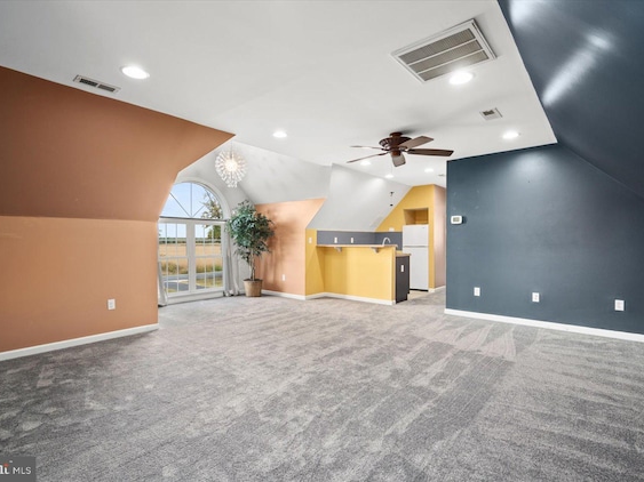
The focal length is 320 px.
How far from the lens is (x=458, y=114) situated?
3.51 metres

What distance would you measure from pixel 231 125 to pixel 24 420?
323 cm

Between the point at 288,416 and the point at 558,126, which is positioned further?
the point at 558,126

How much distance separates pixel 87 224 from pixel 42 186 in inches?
26.7

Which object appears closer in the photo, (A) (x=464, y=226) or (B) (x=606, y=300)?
(B) (x=606, y=300)

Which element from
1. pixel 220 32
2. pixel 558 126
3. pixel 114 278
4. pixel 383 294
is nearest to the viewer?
pixel 220 32

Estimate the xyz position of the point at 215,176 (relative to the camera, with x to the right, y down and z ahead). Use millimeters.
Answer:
(-2364, -1436, 7183)

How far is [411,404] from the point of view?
7.92ft

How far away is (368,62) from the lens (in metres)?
2.48

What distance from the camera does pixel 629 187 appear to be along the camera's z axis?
12.7 ft

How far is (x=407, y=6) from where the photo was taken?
6.09 feet

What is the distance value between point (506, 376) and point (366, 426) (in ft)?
5.21

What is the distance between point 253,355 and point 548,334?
380 cm

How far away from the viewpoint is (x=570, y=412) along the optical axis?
7.54ft

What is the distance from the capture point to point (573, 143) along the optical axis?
3815 millimetres

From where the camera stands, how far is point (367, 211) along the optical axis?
7.93 metres

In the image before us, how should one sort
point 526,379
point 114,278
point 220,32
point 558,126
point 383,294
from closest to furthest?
point 220,32 → point 526,379 → point 558,126 → point 114,278 → point 383,294

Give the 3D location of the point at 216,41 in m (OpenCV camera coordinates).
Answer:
(-0.72, -1.37, 2.22)

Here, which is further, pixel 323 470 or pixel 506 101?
pixel 506 101

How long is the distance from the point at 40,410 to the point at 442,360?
3.44 m

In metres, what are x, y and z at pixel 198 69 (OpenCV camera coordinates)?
(-0.99, -1.38, 2.58)

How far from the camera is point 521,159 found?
15.5 feet

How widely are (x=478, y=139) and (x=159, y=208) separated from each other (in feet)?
14.7
